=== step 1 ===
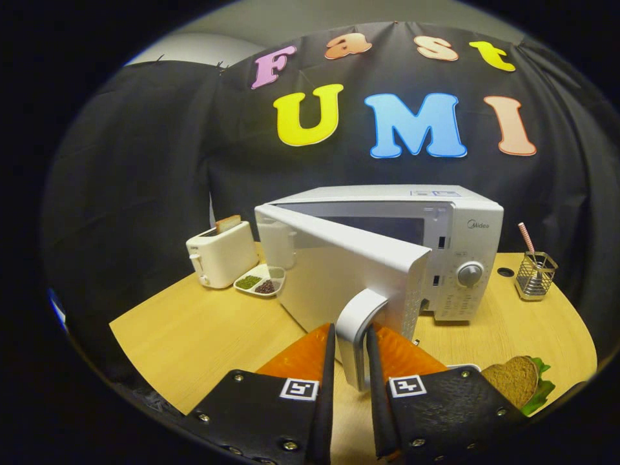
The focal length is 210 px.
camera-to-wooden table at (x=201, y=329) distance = 39.9cm.
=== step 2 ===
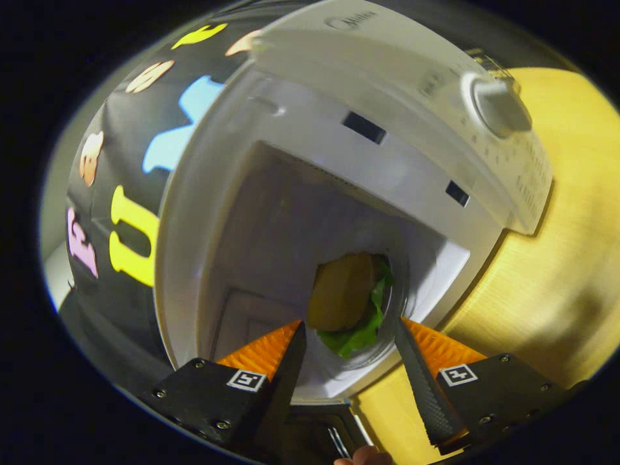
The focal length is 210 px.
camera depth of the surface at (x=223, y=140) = 7.6cm.
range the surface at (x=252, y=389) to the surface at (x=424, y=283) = 17.7cm.
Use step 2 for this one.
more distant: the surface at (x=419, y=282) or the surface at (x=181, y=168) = The surface at (x=419, y=282).
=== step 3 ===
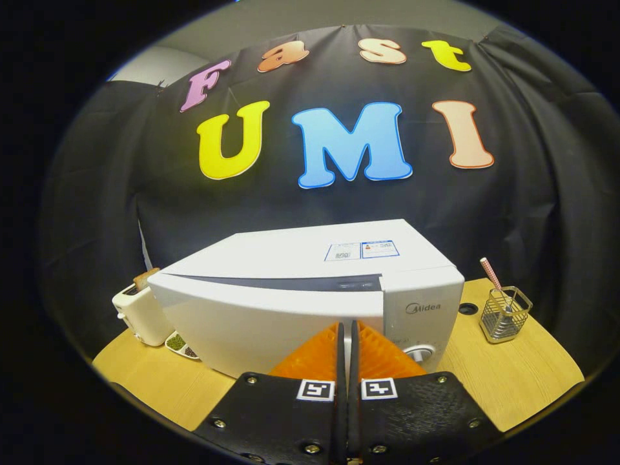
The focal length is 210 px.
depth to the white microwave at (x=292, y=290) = 17.2cm.
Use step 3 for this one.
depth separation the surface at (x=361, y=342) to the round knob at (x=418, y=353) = 5.4cm.
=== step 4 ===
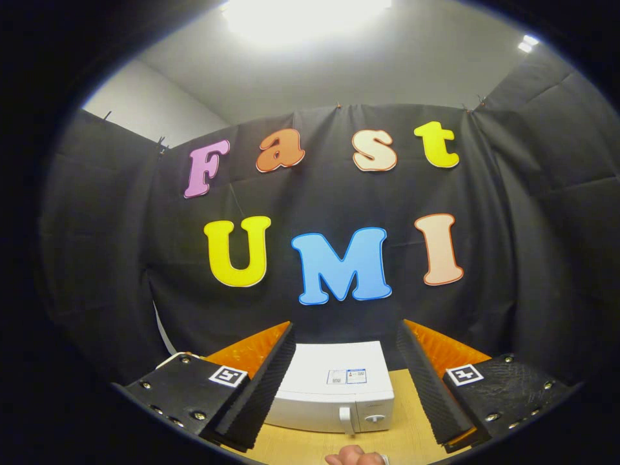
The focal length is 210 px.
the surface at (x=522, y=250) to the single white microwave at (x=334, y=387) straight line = 76.9cm.
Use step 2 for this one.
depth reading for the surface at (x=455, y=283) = 14.7cm.
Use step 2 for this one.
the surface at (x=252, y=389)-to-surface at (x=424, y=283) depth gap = 11.7cm.
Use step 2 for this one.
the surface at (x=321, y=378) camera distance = 21.8cm.
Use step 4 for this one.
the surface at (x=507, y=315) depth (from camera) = 47.0cm.
